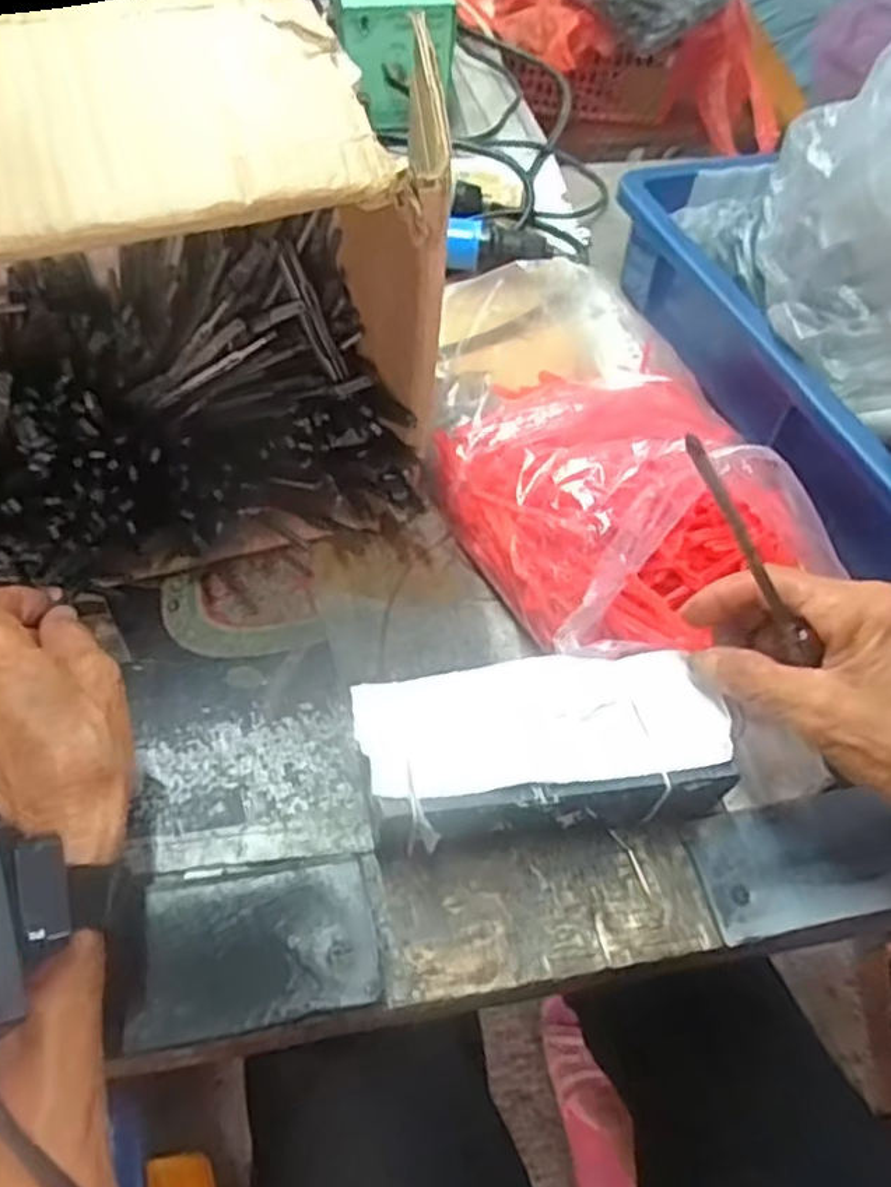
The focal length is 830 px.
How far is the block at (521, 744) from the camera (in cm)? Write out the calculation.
Endpoints: (368, 768), (730, 714)
Actual size ≈ 15.9 cm
Apparent size = sqrt((730 - 368)^2 + (768 - 714)^2) = 366 px
Depth = focal length * actual size / apparent size = 830 * 15.9 / 366 = 36.1 cm
